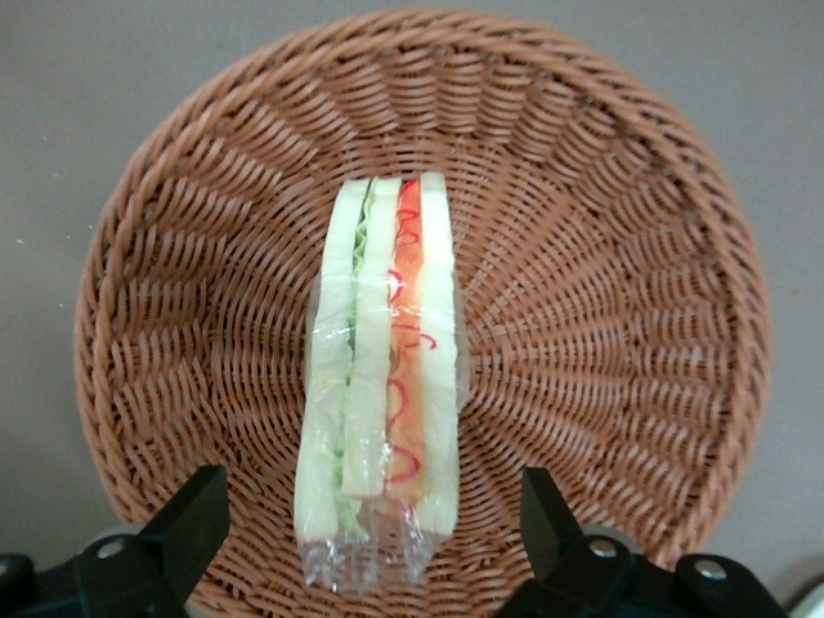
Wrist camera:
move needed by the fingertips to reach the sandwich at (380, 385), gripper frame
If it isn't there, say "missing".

0.1 centimeters right, 3.0 centimeters up, 0.1 centimeters forward.

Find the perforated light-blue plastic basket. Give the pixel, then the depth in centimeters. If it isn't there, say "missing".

missing

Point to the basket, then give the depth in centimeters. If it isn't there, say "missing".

(618, 232), 24.0 centimeters

